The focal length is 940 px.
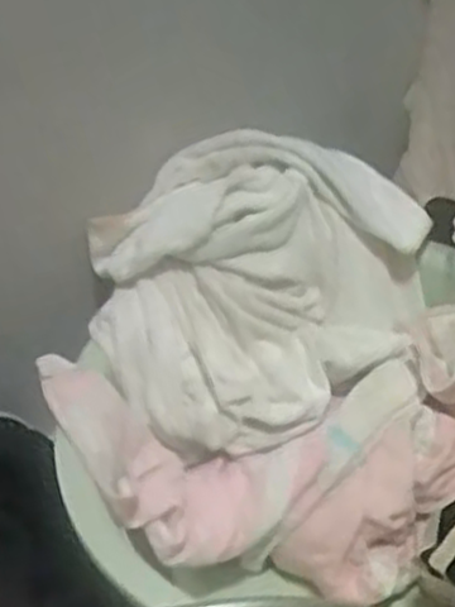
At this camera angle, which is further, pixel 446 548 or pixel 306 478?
pixel 306 478

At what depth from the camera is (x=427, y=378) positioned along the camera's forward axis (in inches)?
33.39

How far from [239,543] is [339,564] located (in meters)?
0.088

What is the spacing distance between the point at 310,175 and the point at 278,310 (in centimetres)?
13.5

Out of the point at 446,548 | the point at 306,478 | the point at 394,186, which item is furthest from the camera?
the point at 394,186

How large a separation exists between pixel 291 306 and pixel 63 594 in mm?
331

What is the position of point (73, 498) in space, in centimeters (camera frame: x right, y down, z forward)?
(-11.7, 14.8, 73.3)

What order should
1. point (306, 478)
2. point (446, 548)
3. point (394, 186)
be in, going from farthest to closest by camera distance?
point (394, 186) > point (306, 478) > point (446, 548)

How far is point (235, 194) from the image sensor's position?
874 mm

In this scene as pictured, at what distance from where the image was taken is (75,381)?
0.802m

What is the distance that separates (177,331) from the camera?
33.53 inches

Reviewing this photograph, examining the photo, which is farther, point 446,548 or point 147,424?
point 147,424

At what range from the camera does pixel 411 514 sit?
81.9 cm

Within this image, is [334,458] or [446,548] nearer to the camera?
[446,548]

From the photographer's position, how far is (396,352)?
2.891ft

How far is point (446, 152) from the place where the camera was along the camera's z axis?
0.852 m

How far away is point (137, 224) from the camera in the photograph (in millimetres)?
904

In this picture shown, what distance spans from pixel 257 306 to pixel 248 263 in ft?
0.141

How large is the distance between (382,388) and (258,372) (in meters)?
0.115

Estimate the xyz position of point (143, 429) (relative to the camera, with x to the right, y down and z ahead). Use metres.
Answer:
(-0.072, 0.108, 0.822)

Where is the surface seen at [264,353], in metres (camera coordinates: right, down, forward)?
(0.035, 0.046, 0.877)

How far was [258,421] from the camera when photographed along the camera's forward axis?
84.3 centimetres

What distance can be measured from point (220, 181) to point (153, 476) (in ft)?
0.935
